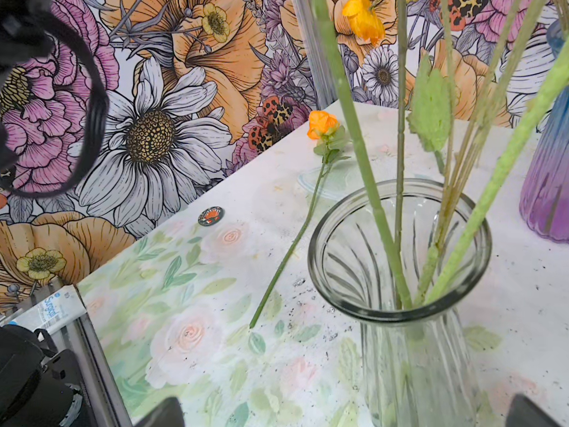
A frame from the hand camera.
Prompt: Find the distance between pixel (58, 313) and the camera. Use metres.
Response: 0.606 metres

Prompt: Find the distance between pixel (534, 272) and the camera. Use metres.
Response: 0.334 metres

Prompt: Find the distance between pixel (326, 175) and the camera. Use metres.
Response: 0.634 metres

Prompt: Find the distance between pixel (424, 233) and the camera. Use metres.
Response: 0.195 metres

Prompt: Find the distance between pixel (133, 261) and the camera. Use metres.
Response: 0.652 metres

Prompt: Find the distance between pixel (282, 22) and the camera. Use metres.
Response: 0.803 metres

